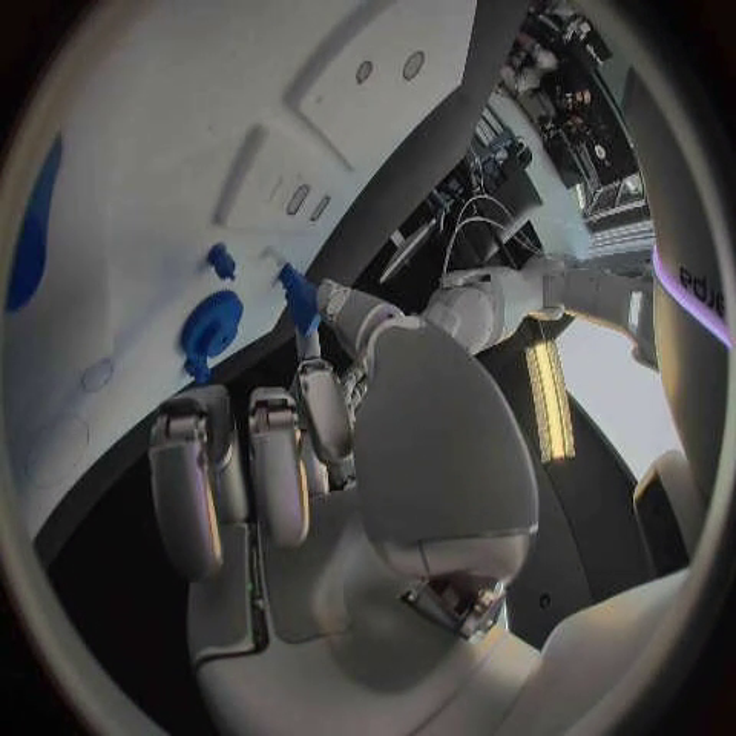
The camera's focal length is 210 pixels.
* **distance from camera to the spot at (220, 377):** 27.2cm
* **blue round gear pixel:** (209, 322)
